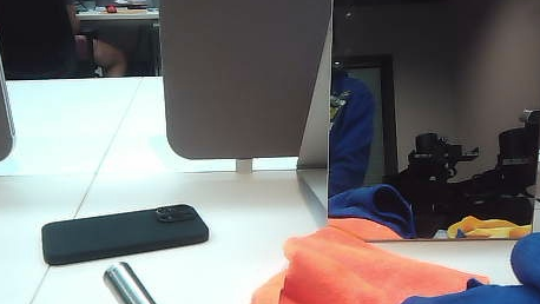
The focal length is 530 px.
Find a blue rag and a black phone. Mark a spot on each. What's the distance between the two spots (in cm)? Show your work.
Blue rag: pixel (380, 204), depth: about 52.4 cm
Black phone: pixel (168, 225), depth: about 54.9 cm
Gap across the image: about 21.0 cm
Depth gap = 54.9 - 52.4 = 2.5 cm
Total distance = sqrt(gap across the image^2 + depth gap^2) = sqrt(21.0^2 + 2.5^2) = 21.1 cm
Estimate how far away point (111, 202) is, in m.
0.634
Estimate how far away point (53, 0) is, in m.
2.415
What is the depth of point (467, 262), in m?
0.485
